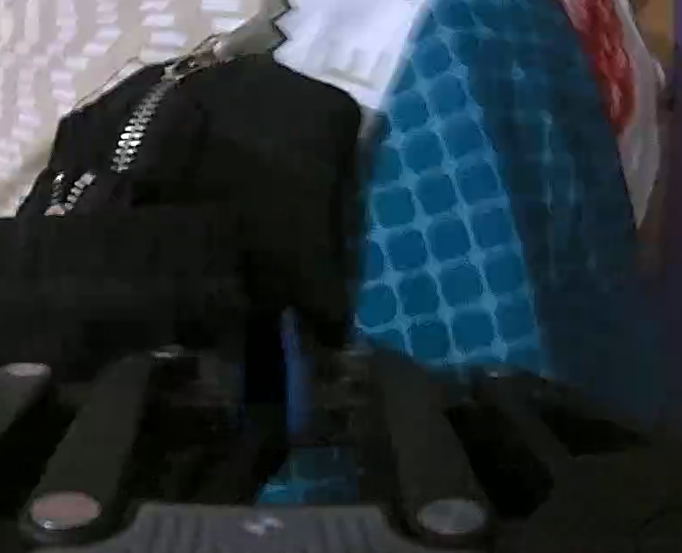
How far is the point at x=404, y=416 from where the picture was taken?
The distance between the lens and the point at x=404, y=416 is 8.0 centimeters.
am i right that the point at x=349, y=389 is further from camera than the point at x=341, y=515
Yep
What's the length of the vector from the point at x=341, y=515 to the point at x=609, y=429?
As the crow flies, the point at x=341, y=515 to the point at x=609, y=429 is 3.9 centimeters.
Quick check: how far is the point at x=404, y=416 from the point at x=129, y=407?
As the crow flies, the point at x=404, y=416 to the point at x=129, y=407 is 3.4 centimeters.
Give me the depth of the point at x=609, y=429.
The point at x=609, y=429 lies at roughly 8.0 centimeters from the camera.
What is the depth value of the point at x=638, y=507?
From where the picture was taken, the point at x=638, y=507 is about 6.1 centimeters away.
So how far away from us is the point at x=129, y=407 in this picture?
From the viewpoint of this photo, the point at x=129, y=407 is 7.8 centimeters away.
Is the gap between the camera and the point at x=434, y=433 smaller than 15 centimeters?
Yep
